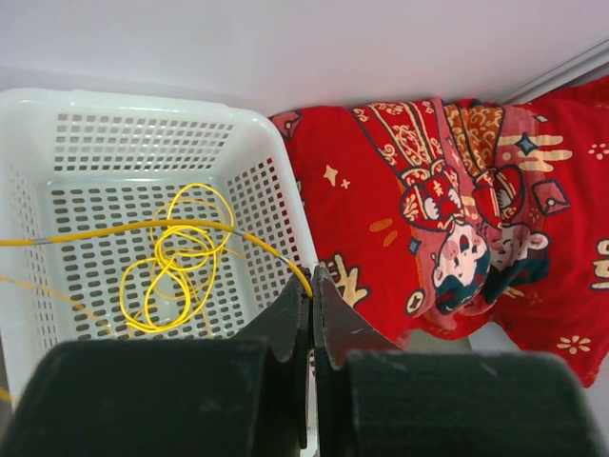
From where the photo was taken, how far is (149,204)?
0.411m

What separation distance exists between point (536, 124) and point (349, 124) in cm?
28.5

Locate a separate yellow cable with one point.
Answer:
[171,262]

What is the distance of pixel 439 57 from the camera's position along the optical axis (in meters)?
0.455

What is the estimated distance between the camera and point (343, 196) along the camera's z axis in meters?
0.452

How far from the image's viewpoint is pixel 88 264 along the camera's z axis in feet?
1.190

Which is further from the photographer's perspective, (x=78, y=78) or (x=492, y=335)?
(x=492, y=335)

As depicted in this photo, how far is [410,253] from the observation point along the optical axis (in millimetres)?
451

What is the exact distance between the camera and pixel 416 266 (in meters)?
0.455

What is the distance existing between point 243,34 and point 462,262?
37.9 centimetres

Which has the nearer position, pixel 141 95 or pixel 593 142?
pixel 141 95

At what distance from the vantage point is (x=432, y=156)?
1.606 ft

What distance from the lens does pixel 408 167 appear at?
468mm

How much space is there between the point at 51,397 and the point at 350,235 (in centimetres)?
42.2

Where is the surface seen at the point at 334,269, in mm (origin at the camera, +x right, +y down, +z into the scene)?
(30, 49, 452)

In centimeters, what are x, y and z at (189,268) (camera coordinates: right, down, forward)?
(-12.8, 4.3, 39.6)

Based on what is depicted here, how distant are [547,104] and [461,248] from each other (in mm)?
278

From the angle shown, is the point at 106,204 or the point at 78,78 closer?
the point at 78,78
